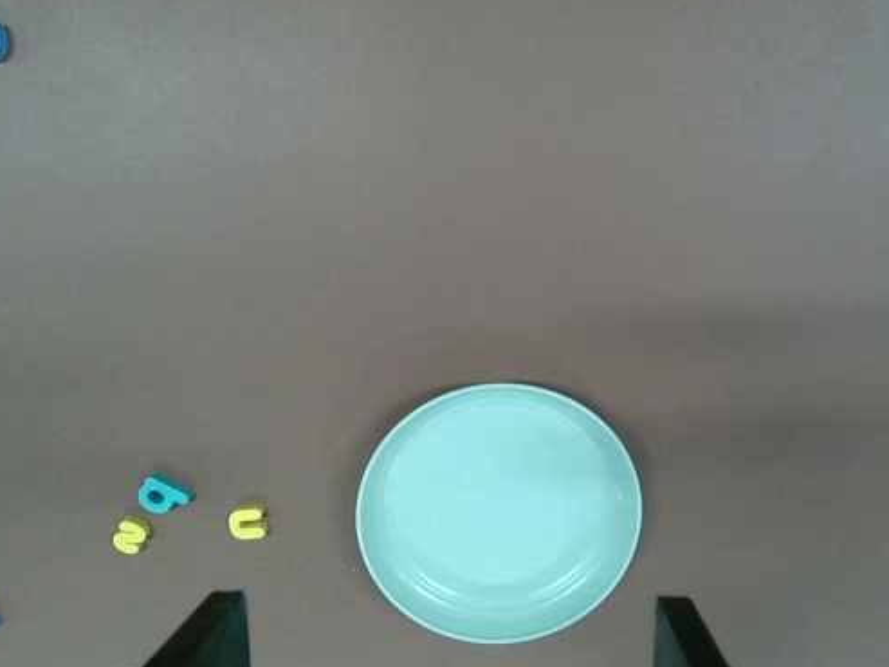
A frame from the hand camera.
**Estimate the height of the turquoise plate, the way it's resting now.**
0.020 m

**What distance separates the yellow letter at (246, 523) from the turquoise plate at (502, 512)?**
0.185 m

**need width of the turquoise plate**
0.197 m

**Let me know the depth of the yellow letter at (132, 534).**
0.495 m

